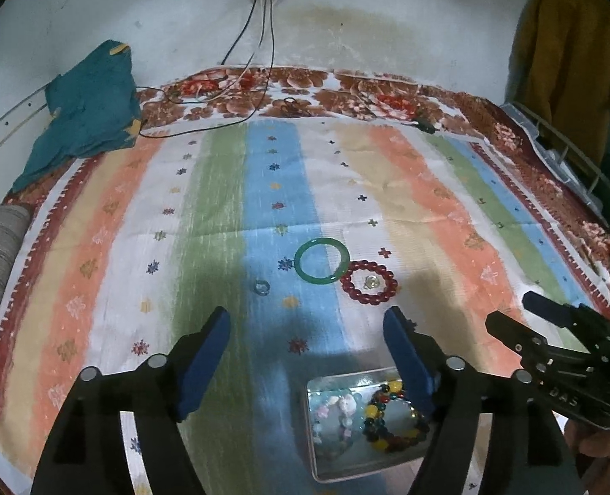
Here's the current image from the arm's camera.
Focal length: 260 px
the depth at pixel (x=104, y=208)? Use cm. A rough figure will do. 38 cm
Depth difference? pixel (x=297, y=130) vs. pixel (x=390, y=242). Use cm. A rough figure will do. 22 cm
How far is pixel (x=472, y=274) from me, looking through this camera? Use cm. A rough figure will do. 35 cm
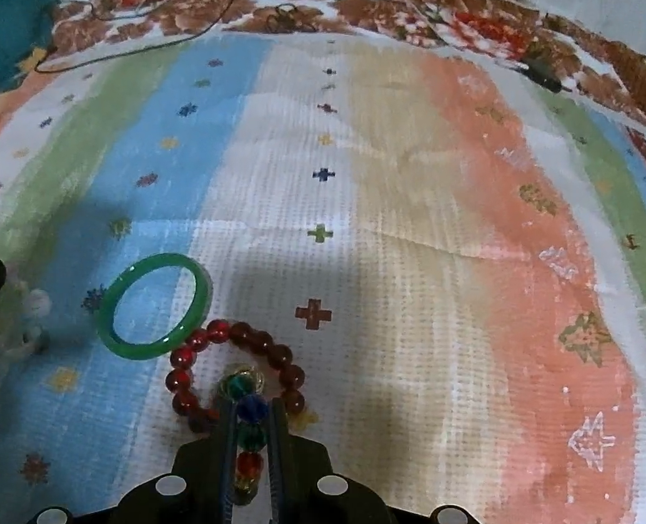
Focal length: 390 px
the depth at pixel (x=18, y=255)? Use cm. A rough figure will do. 23 cm
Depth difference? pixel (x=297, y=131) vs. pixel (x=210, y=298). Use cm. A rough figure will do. 11 cm
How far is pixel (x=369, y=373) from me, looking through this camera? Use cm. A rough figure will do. 20 cm
